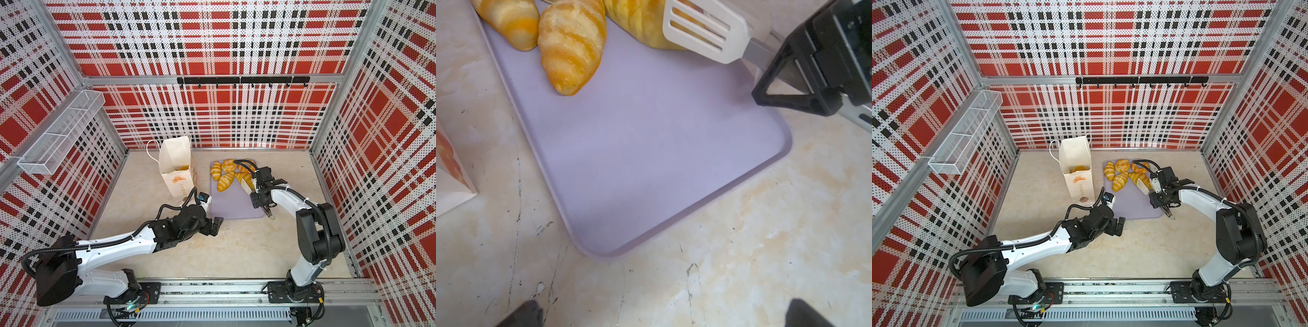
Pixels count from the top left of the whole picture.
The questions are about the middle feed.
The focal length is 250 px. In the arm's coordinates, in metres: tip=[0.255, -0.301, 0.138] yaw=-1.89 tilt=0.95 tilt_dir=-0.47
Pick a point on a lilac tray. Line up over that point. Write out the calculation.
Lilac tray: pixel (649, 145)
Spot straight below the gripper: (630, 312)
Error right in the picture ≈ 0.012 m
Error up in the picture ≈ 0.145 m
Picture right, in the arm's axes = (cos(yaw), sin(yaw)) = (cos(-1.89), sin(-1.89)) = (-0.314, -0.949)
Picture up, in the arm's axes = (-sin(yaw), cos(yaw)) = (0.949, -0.314)
Move = error right × picture right + error up × picture up = 0.012 × (-0.314, -0.949) + 0.145 × (0.949, -0.314) = (0.134, -0.057) m
Target = tip + move = (0.255, -0.301) + (0.134, -0.057) = (0.389, -0.358) m
Distance to move = √(0.134² + (-0.057)²) = 0.146 m
Lined up already (within 0.02 m)? 0.146 ≥ 0.02, so no
